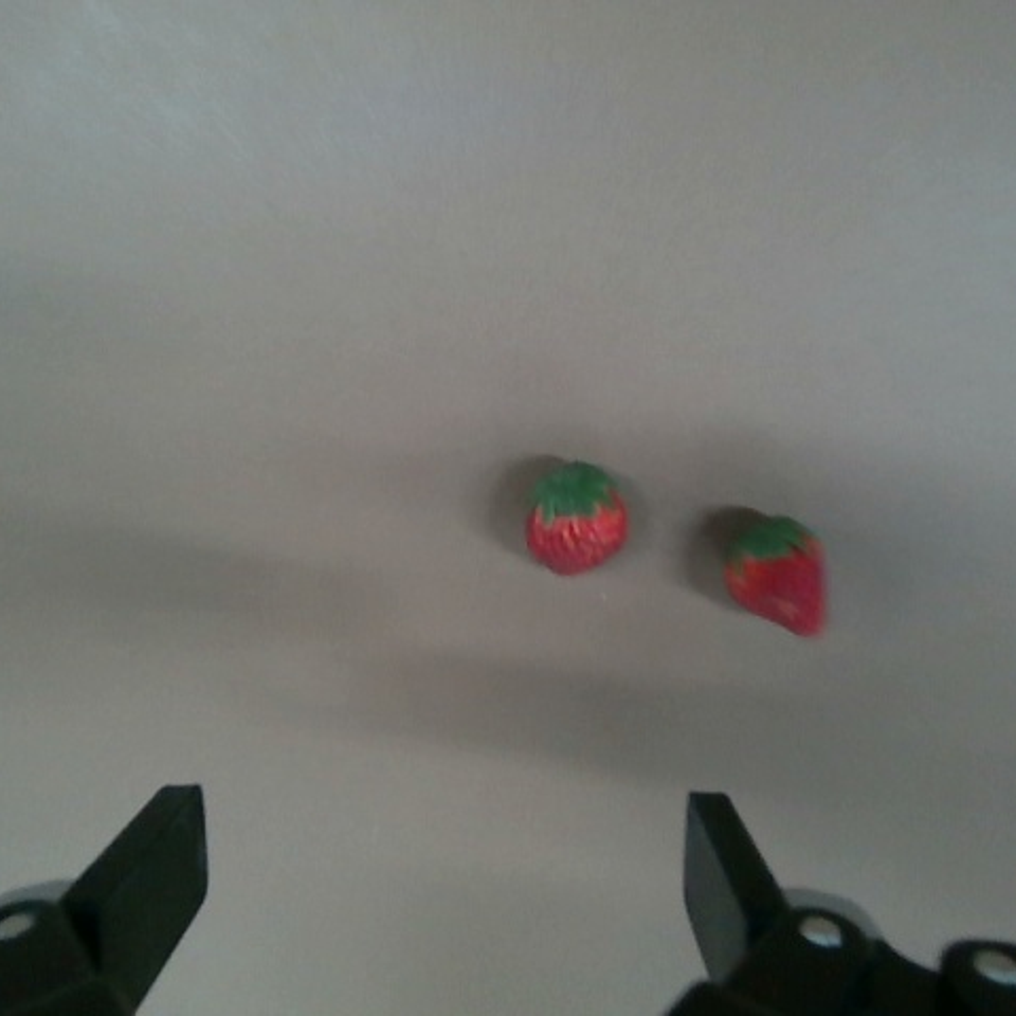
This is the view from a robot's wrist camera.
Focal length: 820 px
Q1. Would the red strawberry at (578, 519) make it through a 1.7 cm-wide passage?
A1. No.

Q2. depth of the red strawberry at (578, 519)
No need to be exact. Reply in plain English.
A2. It's roughly 24 cm from the lens.

